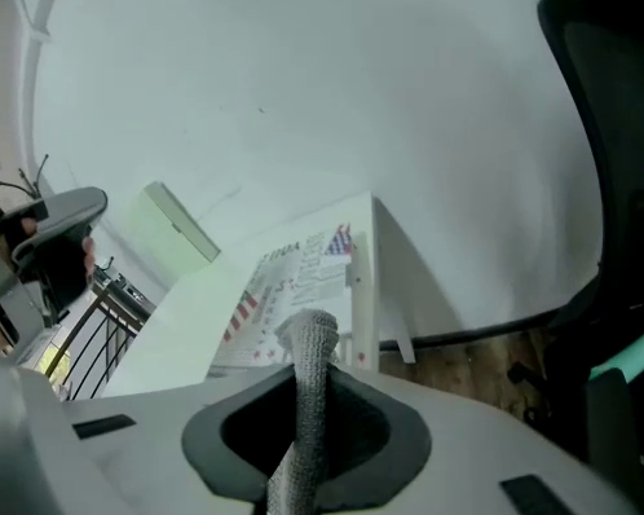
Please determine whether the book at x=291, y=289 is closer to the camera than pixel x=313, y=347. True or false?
false
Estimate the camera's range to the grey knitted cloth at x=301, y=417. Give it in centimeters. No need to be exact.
8 cm
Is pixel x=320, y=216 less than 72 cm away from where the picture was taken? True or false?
true
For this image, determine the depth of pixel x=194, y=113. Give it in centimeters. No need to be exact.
36 cm
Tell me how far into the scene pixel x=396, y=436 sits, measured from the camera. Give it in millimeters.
43 mm
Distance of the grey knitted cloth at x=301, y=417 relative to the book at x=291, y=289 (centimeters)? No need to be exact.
15 cm
